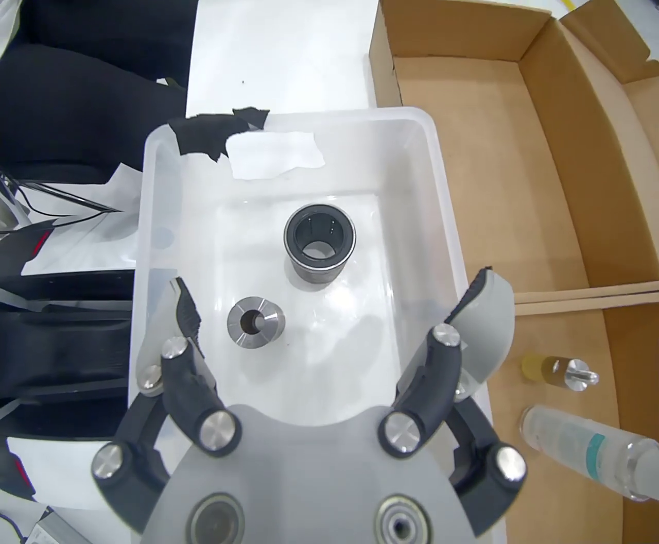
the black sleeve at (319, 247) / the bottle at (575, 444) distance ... 25 cm
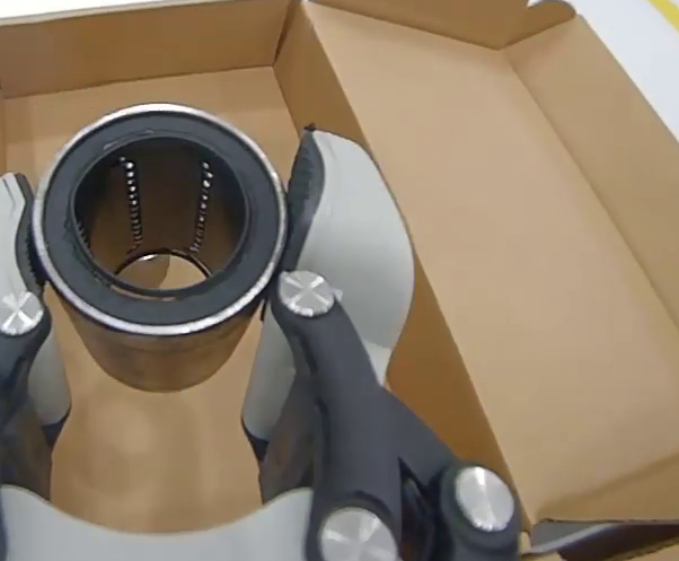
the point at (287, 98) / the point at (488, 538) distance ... 34 cm
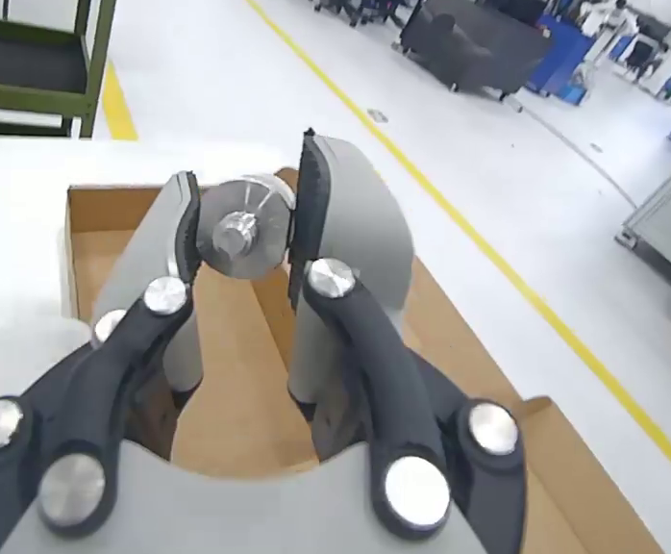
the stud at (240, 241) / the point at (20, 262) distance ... 45 cm
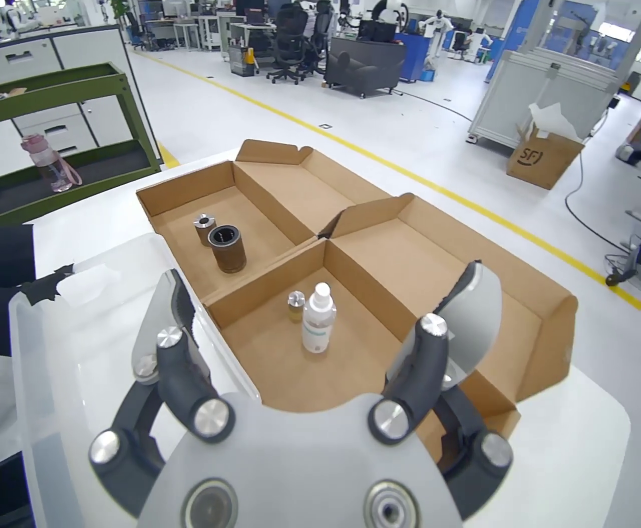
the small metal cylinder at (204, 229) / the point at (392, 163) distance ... 177 cm
